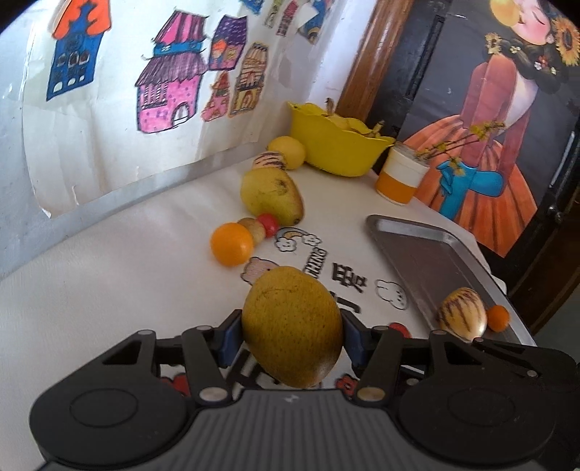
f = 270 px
Which is farther from the spot the photo was taken from, the spot at pixel (277, 82) or the spot at pixel (489, 430)? Answer: The spot at pixel (277, 82).
Which is farther from the spot the photo was taken from, the spot at pixel (106, 223) or the spot at pixel (323, 124)? Answer: The spot at pixel (323, 124).
Which is farther from the spot the photo was taken from, the spot at pixel (170, 280) or the spot at pixel (130, 330)? Answer: The spot at pixel (170, 280).
What is the depth value of the spot at pixel (332, 348)? Roughly is fine. Answer: 5 inches.
What's the straight distance from the spot at pixel (489, 430) over to the spot at pixel (332, 348)? Roughly is fine. Answer: 3 inches.
What's the spatial distance between the spot at pixel (170, 280) and the spot at pixel (130, 330)? Roughly is fine. Answer: 2 inches.
